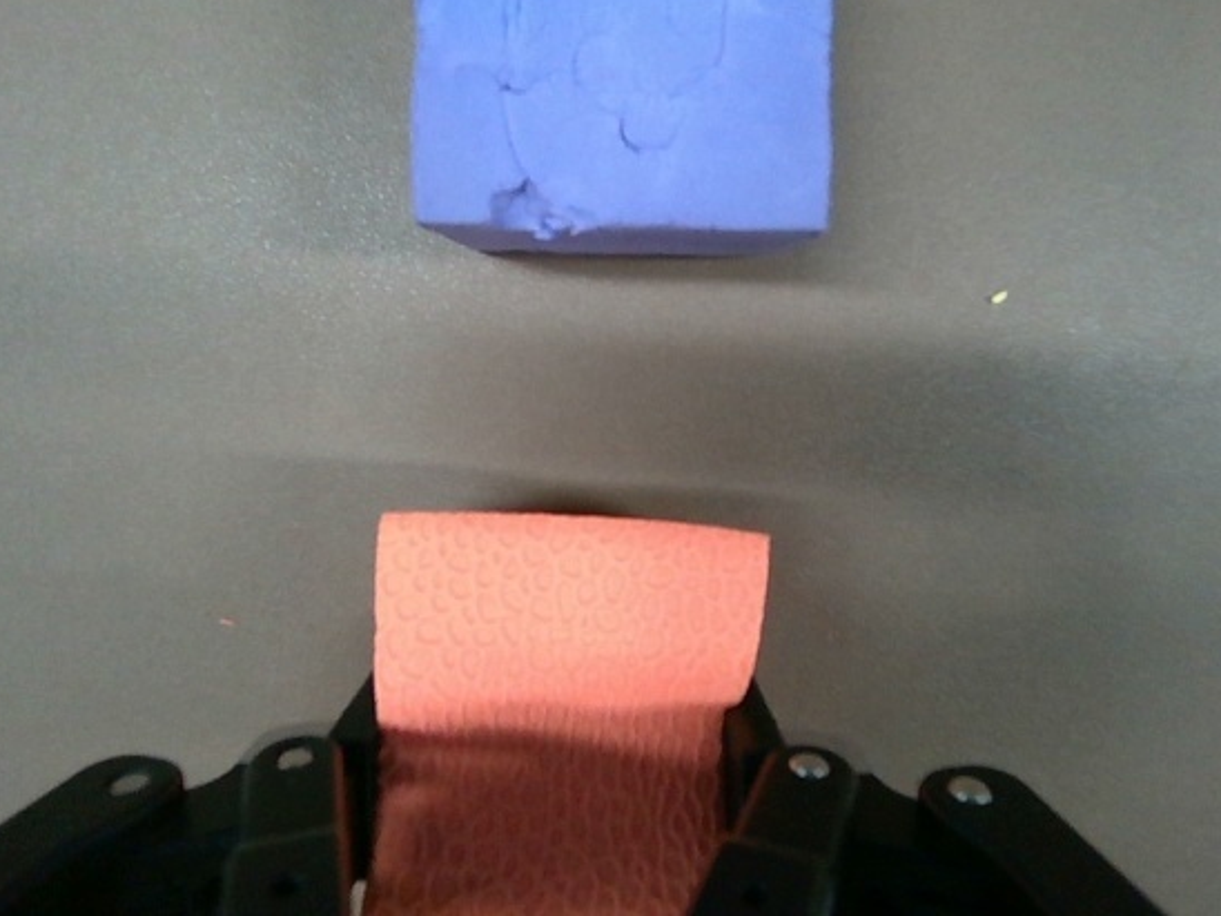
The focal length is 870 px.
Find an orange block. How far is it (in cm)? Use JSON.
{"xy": [562, 660], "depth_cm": 13.2}
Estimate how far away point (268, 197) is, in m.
0.184
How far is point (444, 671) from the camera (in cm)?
13.0
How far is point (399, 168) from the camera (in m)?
0.183
